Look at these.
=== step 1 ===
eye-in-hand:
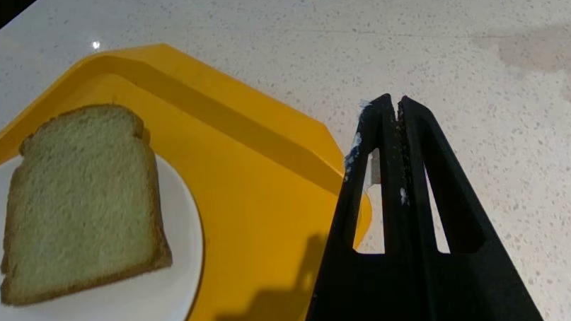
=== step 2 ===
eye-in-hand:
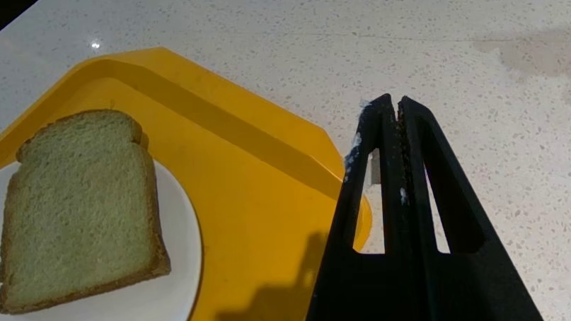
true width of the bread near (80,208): 11.2 centimeters
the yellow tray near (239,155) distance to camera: 37.7 centimeters
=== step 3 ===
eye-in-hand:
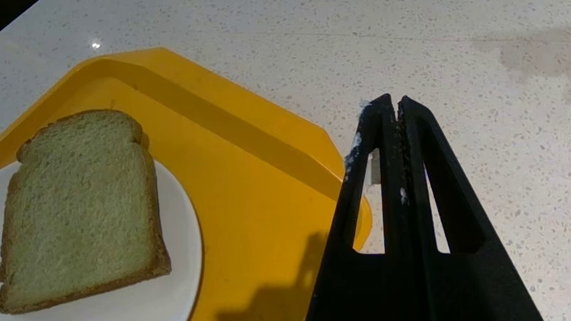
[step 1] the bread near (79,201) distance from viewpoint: 32.9 centimeters
